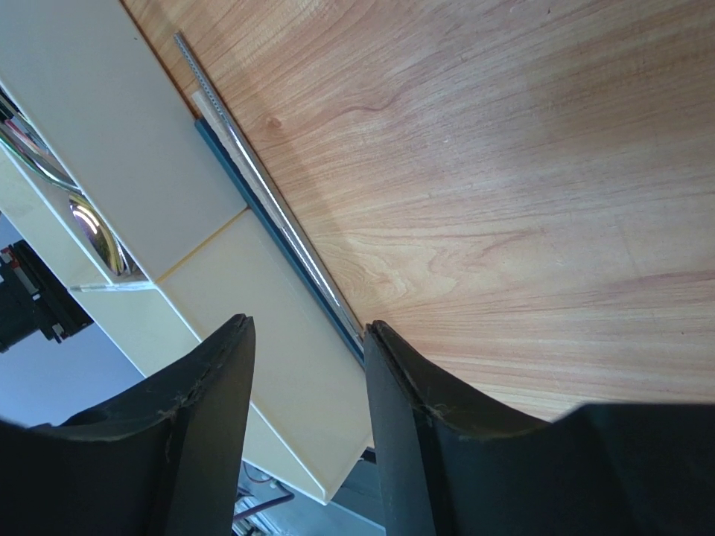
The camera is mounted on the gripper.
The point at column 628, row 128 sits 13 cm from the camera.
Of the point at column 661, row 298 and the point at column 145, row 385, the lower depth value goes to the point at column 145, row 385.
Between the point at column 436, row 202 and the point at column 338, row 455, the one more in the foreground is the point at column 436, row 202.
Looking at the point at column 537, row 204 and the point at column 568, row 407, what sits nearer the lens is the point at column 537, row 204.
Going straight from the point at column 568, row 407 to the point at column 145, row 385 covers 19 cm.
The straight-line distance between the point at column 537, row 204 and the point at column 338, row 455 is 20 cm.
